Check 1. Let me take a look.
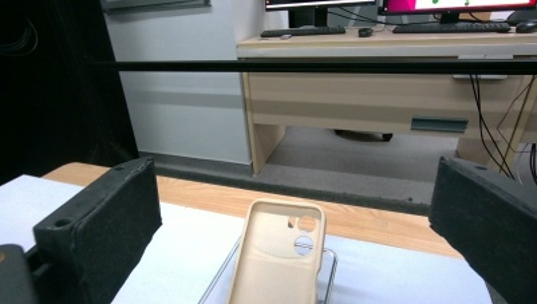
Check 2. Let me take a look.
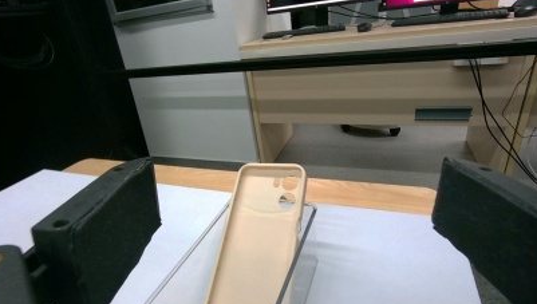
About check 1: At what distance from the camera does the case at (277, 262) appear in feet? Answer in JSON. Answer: {"answer_ft": 0.9}
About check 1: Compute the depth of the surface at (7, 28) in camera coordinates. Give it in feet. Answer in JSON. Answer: {"answer_ft": 3.8}
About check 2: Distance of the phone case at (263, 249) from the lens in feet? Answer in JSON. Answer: {"answer_ft": 1.0}
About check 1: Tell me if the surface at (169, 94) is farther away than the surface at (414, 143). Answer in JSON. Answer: {"answer": false}
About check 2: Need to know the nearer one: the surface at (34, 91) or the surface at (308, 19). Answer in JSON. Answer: {"answer": "surface at (34, 91)"}
